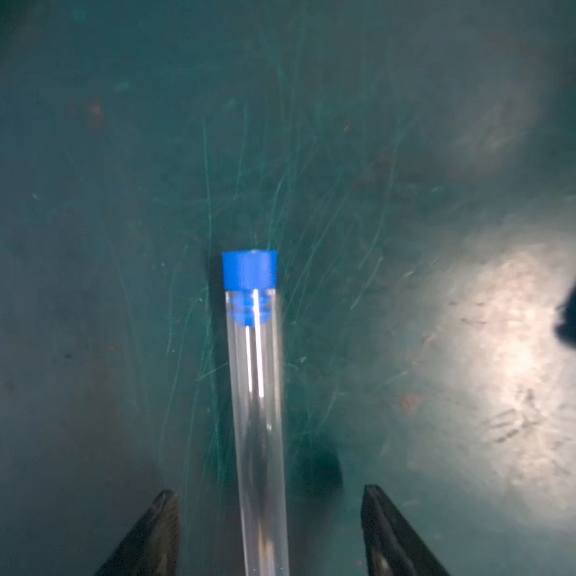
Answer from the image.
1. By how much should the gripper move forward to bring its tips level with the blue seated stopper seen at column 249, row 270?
27 millimetres
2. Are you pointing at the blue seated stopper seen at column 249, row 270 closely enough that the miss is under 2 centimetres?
no
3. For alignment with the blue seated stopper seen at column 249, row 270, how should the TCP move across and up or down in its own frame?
left by 6 millimetres; up by 56 millimetres
